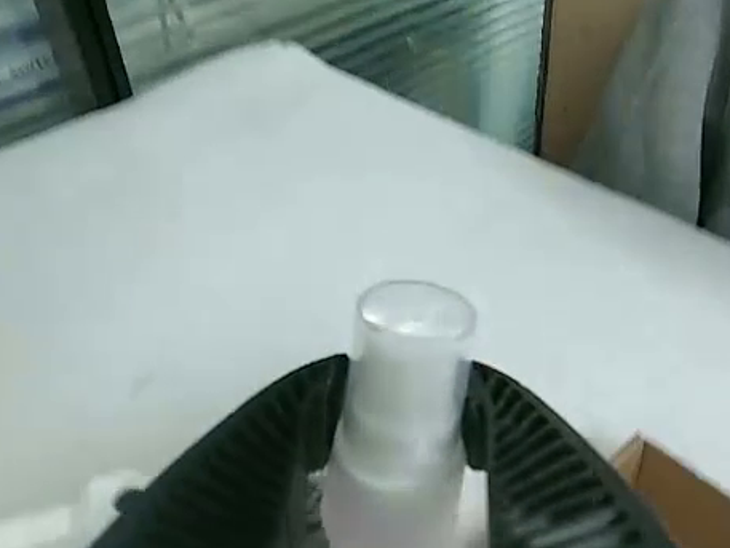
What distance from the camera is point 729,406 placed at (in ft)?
1.301

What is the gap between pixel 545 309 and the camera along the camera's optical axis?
46.0cm

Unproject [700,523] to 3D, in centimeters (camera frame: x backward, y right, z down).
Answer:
(-31.5, 15.1, 11.2)

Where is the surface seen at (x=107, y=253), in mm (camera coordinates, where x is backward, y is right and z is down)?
(-528, -180, -15)

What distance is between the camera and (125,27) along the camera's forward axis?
0.672 metres

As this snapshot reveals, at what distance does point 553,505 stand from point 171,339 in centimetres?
39.9

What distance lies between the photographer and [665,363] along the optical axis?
42.1cm

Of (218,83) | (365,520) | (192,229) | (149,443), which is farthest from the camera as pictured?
(218,83)

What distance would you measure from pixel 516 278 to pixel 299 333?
0.491ft

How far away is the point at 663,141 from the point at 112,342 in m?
0.395

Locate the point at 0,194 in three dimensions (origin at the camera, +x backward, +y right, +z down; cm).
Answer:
(-58.9, -28.2, -6.3)

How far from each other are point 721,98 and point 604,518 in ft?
1.506

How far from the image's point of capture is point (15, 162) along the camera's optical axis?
0.621 m

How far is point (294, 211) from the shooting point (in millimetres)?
550

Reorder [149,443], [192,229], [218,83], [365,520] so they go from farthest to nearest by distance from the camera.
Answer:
1. [218,83]
2. [192,229]
3. [149,443]
4. [365,520]

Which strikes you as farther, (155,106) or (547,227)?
(155,106)

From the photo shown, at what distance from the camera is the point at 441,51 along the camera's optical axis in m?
0.939

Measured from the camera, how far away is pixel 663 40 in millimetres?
466

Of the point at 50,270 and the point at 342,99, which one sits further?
the point at 342,99

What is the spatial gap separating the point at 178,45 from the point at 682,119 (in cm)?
47.4

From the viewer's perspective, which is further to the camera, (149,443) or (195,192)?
(195,192)

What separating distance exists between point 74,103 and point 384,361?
64.7 cm

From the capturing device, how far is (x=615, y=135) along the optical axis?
21.13 inches
